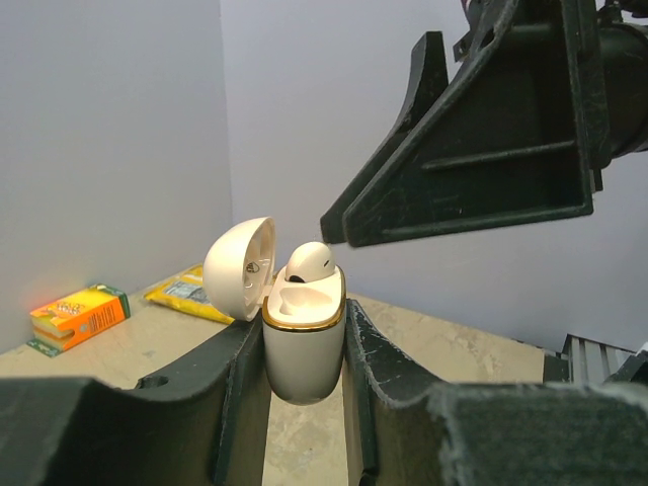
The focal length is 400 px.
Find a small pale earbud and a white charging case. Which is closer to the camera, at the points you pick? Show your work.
Small pale earbud: at (311, 263), depth ~ 12.4 cm
White charging case: at (305, 314), depth ~ 10.4 cm
Depths: 10.4 < 12.4
Closer to the camera: white charging case
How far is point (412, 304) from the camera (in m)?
0.781
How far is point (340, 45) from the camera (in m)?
0.697
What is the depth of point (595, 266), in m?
0.606
